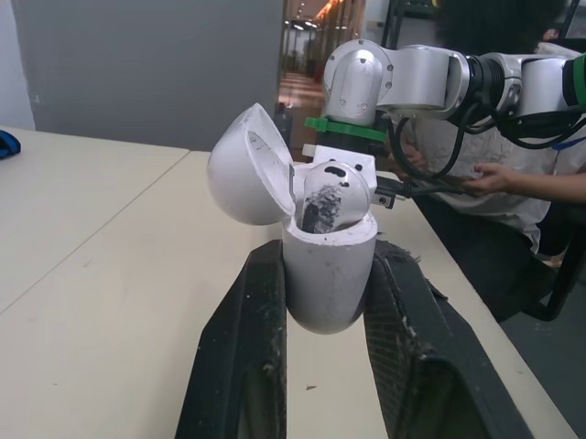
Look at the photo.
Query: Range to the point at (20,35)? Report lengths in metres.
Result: 0.692
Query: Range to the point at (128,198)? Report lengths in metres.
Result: 0.434
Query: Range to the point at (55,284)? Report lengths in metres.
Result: 0.282
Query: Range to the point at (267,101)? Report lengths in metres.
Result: 0.772
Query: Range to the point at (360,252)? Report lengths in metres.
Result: 0.071
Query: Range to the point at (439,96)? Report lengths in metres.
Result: 0.290
